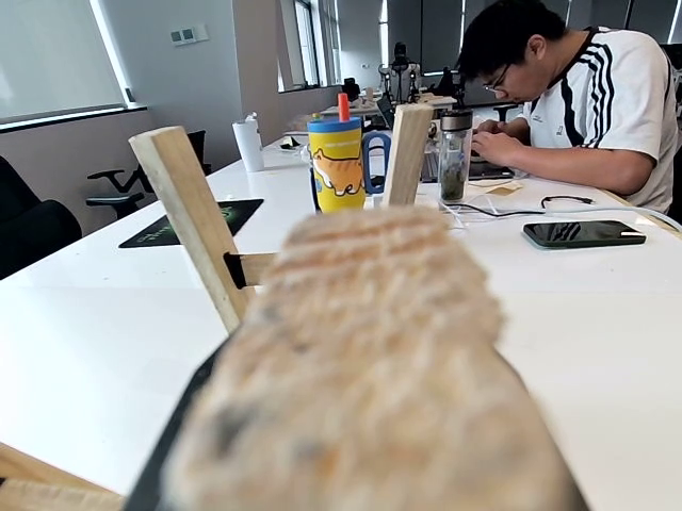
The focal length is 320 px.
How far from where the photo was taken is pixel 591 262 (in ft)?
1.480

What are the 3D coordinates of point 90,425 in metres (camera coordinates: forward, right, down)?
(0.293, -0.233, 0.140)

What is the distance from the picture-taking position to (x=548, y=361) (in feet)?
1.017

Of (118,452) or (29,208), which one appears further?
(29,208)

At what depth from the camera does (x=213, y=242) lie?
0.141 m

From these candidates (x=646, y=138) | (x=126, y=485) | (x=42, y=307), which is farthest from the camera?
(x=646, y=138)

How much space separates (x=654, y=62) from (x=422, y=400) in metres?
0.910

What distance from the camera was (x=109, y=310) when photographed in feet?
1.511

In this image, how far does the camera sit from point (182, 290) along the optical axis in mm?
490

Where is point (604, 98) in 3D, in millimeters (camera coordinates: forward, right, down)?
(668, 534, -358)

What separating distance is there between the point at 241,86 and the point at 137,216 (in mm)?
1493

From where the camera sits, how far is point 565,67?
78.4 cm

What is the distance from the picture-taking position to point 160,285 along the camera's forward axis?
507mm

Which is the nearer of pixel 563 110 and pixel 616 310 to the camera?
pixel 616 310

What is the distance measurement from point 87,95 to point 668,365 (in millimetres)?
2618

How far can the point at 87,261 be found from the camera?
24.23 inches

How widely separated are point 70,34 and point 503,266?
98.60 inches

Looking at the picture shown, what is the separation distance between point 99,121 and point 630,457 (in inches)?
95.04

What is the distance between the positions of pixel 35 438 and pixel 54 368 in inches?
3.99

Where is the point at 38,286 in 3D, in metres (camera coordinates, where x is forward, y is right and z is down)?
(0.541, -0.517, 0.027)

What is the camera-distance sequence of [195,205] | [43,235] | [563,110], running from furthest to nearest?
1. [43,235]
2. [563,110]
3. [195,205]

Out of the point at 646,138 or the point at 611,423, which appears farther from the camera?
the point at 646,138

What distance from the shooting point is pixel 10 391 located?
13.30 inches
